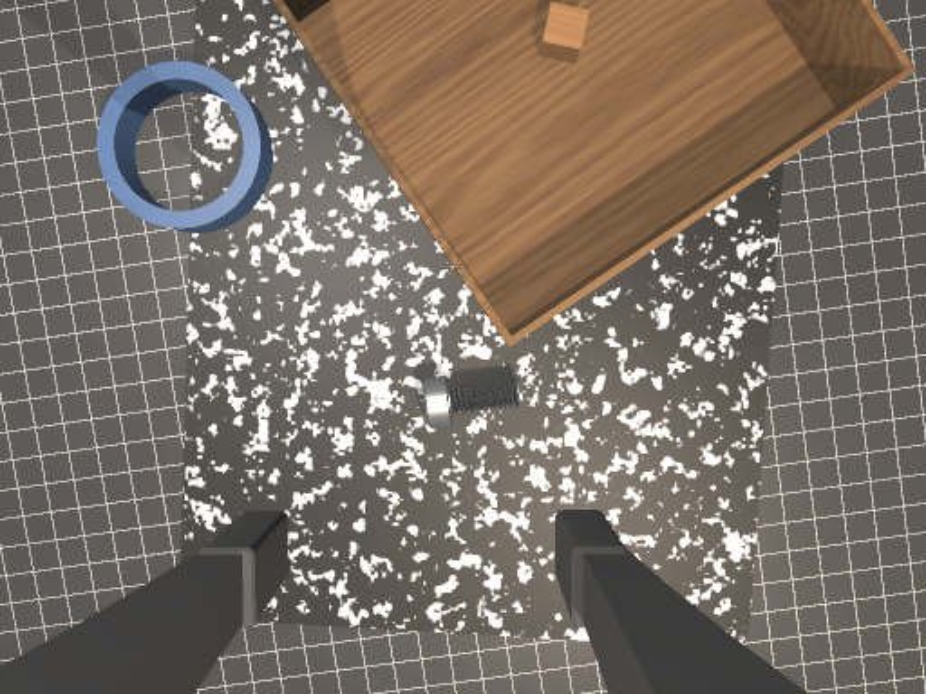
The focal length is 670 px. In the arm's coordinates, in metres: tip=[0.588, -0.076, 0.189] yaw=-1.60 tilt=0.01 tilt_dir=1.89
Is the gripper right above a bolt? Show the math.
Bolt: at (456, 400)
Going straight down, the gripper lands at: (457, 392)
Offset right in the image ≈ -0.001 m
Offset up in the image ≈ -0.004 m
Image right, in the arm's axes = (cos(yaw), sin(yaw)) = (cos(-1.60), sin(-1.60)) = (-0.029, -1.000)
Image up, in the arm's axes = (-sin(yaw), cos(yaw)) = (1.000, -0.029)
Move = offset right * image right + offset up * image up = -0.001 * (-0.029, -1.000) + (-0.004) * (1.000, -0.029) = (-0.004, 0.001) m
Goal = tip + move = (0.588, -0.076) + (-0.004, 0.001) = (0.584, -0.075) m
Length of the move = sqrt((-0.004)^2 + 0.001^2) = 0.004 m
Lined up (within 0.02 m)? 0.004 < 0.02, so yes
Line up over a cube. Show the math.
Cube: at (563, 33)
Going straight down, the gripper lands at: (457, 392)
Offset right in the image ≈ 0.060 m
Offset up in the image ≈ 0.206 m
Image right, in the arm's axes = (cos(yaw), sin(yaw)) = (cos(-1.60), sin(-1.60)) = (-0.029, -1.000)
Image up, in the arm's axes = (-sin(yaw), cos(yaw)) = (1.000, -0.029)
Move = offset right * image right + offset up * image up = 0.060 * (-0.029, -1.000) + 0.206 * (1.000, -0.029) = (0.204, -0.066) m
Goal = tip + move = (0.588, -0.076) + (0.204, -0.066) = (0.792, -0.142) m
Length of the move = sqrt(0.204^2 + (-0.066)^2) = 0.214 m
Lined up before moving (within 0.02 m)? 0.214 >= 0.02, so no
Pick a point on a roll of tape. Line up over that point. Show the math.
Roll of tape: at (127, 129)
Going straight down, the gripper lands at: (457, 392)
Offset right in the image ≈ -0.199 m
Offset up in the image ≈ 0.157 m
Image right, in the arm's axes = (cos(yaw), sin(yaw)) = (cos(-1.60), sin(-1.60)) = (-0.029, -1.000)
Image up, in the arm's axes = (-sin(yaw), cos(yaw)) = (1.000, -0.029)
Move = offset right * image right + offset up * image up = -0.199 * (-0.029, -1.000) + 0.157 * (1.000, -0.029) = (0.163, 0.194) m
Goal = tip + move = (0.588, -0.076) + (0.163, 0.194) = (0.751, 0.118) m
Length of the move = sqrt(0.163^2 + 0.194^2) = 0.253 m
Lined up before moving (within 0.02 m)? 0.253 >= 0.02, so no
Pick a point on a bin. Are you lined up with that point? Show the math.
Bin: at (590, 125)
Going straight down, the gripper lands at: (457, 392)
Offset right in the image ≈ 0.079 m
Offset up in the image ≈ 0.160 m
Image right, in the arm's axes = (cos(yaw), sin(yaw)) = (cos(-1.60), sin(-1.60)) = (-0.029, -1.000)
Image up, in the arm's axes = (-sin(yaw), cos(yaw)) = (1.000, -0.029)
Move = offset right * image right + offset up * image up = 0.079 * (-0.029, -1.000) + 0.160 * (1.000, -0.029) = (0.158, -0.084) m
Goal = tip + move = (0.588, -0.076) + (0.158, -0.084) = (0.746, -0.160) m
Length of the move = sqrt(0.158^2 + (-0.084)^2) = 0.179 m
Lined up (within 0.02 m)? 0.179 >= 0.02, so no
